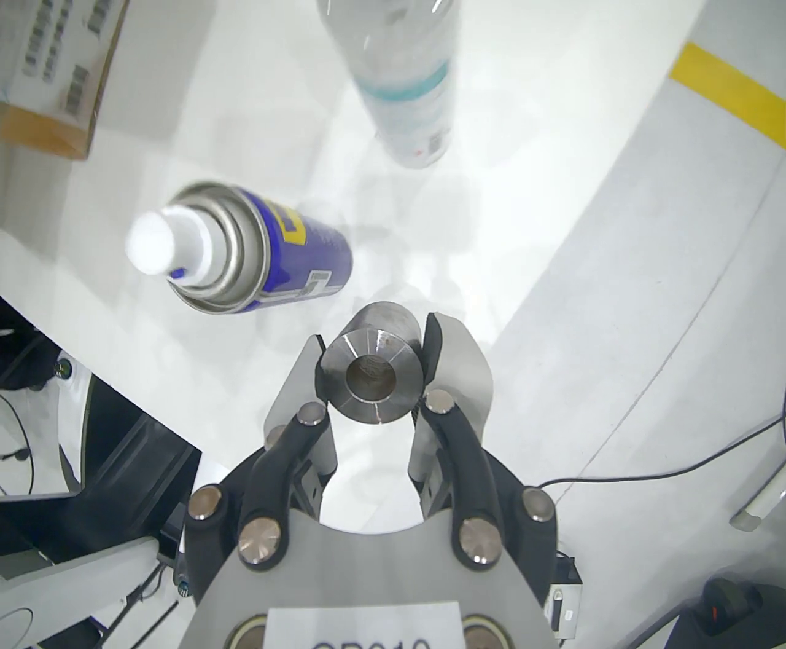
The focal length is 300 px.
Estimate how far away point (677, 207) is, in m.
0.568
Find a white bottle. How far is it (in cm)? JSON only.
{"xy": [404, 85], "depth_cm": 8.7}
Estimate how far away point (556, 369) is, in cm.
66.3
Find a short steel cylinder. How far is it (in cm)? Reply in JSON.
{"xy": [371, 368], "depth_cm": 11.0}
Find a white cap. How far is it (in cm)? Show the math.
Location: (174, 243)
Edges: (167, 275), (190, 207)
Size in pixels = sqrt((190 - 167)^2 + (275 - 207)^2) = 72 px
Real size ≈ 2.0 cm
Distance from the camera = focal length * real size / size in pixels = 300 * 2.0 / 72 = 8.3 cm
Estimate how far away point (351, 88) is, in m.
0.162
